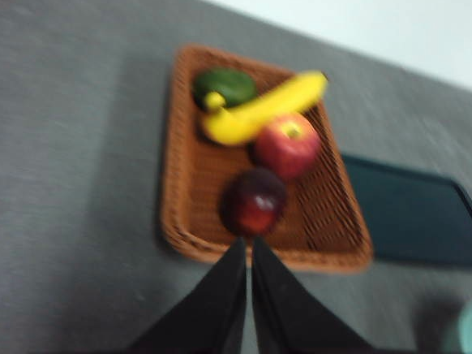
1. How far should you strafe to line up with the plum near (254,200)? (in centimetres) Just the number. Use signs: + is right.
0.3
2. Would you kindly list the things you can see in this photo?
There is a brown basket holding a yellow banana, a red apple, a dark round fruit and a dark green fruit, with a dark flat tray-like object beside it, a teal object at the edge and the dark gripper in front.
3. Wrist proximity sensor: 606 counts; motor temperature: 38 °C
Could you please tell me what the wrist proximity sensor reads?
The wrist proximity sensor reads 606 counts.
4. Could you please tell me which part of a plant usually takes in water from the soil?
The roots usually take in water from the soil.
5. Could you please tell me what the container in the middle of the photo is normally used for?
Holding or serving things
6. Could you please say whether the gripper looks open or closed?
It looks closed
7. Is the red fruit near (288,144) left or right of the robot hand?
right
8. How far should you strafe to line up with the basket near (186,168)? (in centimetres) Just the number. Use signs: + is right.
-6.1
